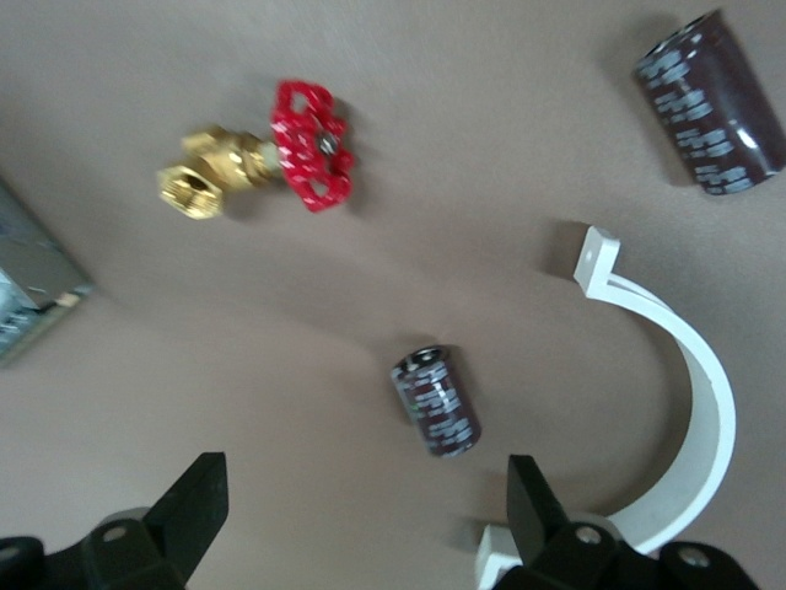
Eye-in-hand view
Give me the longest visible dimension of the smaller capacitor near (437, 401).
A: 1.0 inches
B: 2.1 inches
B: 2.1 inches
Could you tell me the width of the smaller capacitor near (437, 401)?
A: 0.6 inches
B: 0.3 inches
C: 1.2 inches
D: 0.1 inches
C: 1.2 inches
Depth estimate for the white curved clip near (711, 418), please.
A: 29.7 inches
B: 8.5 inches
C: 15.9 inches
B: 8.5 inches
